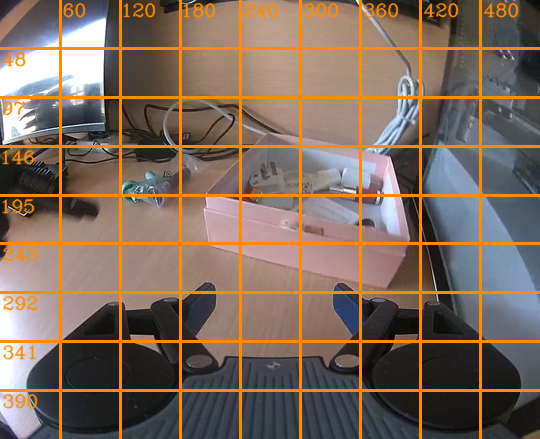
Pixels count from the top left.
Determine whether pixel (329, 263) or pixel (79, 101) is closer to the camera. pixel (329, 263)
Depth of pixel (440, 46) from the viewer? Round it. 25cm
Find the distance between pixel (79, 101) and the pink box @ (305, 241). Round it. 50cm
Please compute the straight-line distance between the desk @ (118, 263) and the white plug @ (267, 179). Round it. 22cm
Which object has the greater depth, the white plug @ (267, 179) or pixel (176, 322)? the white plug @ (267, 179)
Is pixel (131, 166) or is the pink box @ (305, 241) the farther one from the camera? pixel (131, 166)
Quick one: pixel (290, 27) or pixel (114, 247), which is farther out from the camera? pixel (290, 27)
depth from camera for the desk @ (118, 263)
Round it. 25cm
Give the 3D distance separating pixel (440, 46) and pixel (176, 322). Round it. 47cm
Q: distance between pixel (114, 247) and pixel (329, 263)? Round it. 25cm
